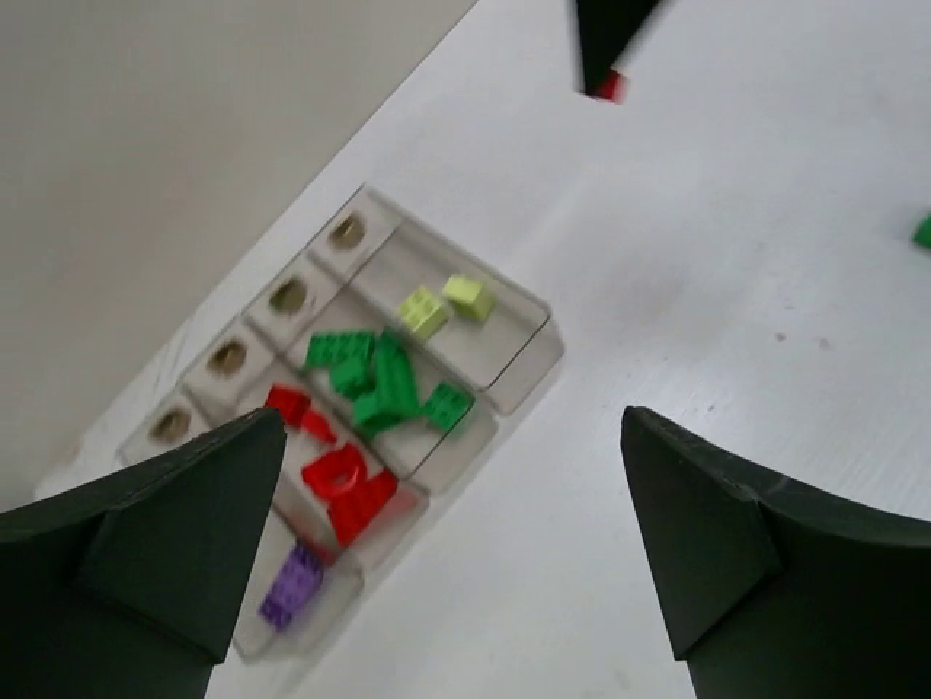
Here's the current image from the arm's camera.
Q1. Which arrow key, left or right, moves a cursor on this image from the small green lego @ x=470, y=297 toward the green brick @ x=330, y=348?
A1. left

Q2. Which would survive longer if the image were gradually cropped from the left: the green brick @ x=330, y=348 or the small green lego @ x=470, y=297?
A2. the small green lego

